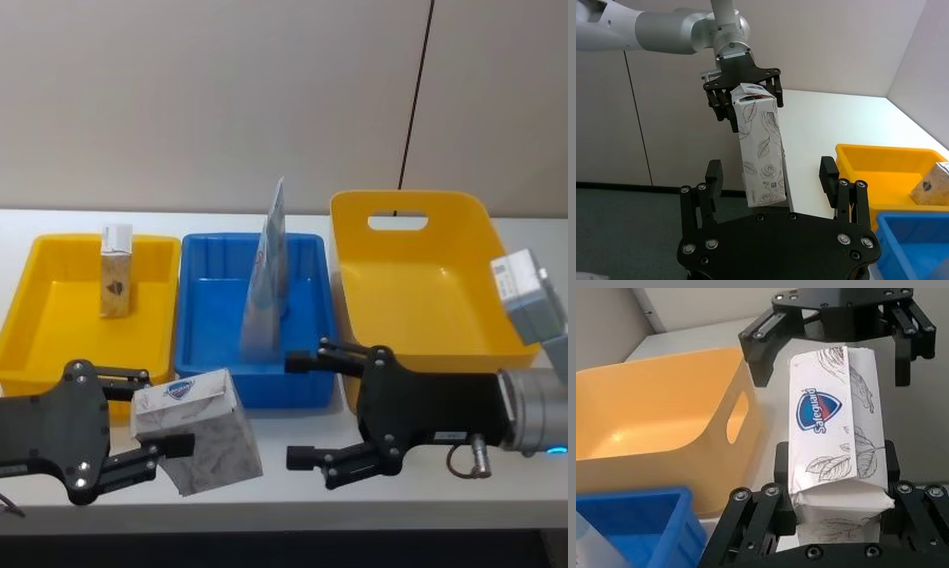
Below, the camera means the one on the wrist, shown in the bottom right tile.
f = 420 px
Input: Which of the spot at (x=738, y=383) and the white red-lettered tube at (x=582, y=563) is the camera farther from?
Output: I think the spot at (x=738, y=383).
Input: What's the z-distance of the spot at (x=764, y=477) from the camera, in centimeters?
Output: Looks like 55.0 centimeters.
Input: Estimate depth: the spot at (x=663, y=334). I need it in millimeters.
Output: Its depth is about 1039 millimeters.
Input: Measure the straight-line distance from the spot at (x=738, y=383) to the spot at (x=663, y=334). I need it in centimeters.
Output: Roughly 57.8 centimeters.
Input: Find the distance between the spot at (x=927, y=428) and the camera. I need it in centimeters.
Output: It's about 102.8 centimeters away.
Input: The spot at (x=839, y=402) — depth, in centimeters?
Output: 15.3 centimeters, roughly.
